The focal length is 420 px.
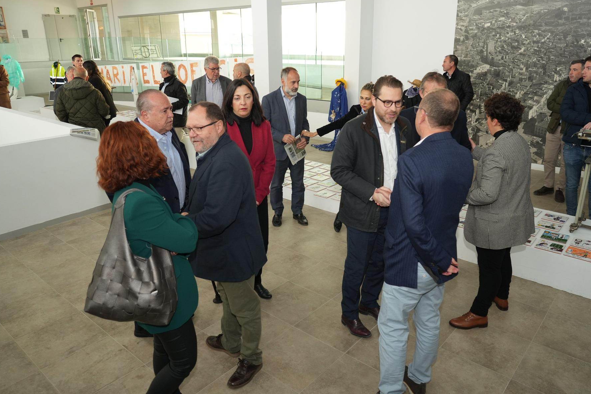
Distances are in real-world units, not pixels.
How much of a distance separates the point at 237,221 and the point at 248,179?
0.76ft

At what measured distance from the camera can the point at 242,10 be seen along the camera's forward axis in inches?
461

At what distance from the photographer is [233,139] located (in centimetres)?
316

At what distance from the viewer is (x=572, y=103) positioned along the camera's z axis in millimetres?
4653

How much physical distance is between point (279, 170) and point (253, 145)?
151 cm

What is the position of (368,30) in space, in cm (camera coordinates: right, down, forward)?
(136, -311, 782)

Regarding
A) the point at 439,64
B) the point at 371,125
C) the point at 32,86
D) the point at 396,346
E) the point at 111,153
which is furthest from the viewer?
the point at 32,86

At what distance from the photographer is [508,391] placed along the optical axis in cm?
256

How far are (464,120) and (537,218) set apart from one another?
6.45 feet

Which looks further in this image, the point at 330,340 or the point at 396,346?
the point at 330,340

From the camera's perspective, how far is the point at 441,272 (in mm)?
2065

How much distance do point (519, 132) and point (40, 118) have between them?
7478mm

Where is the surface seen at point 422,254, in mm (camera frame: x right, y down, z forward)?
(600, 272, 1996)

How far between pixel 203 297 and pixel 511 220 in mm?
2471

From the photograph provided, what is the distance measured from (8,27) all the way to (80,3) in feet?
11.0

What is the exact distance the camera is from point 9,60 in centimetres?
1278

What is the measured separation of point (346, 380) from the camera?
105 inches

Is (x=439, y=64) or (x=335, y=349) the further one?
(x=439, y=64)

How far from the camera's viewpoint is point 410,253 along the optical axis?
2.06 m

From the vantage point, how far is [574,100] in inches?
182

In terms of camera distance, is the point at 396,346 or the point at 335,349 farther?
the point at 335,349

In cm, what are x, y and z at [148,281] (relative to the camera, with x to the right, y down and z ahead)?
(-60, 34, 174)

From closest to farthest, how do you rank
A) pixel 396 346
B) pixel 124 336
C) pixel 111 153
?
1. pixel 111 153
2. pixel 396 346
3. pixel 124 336
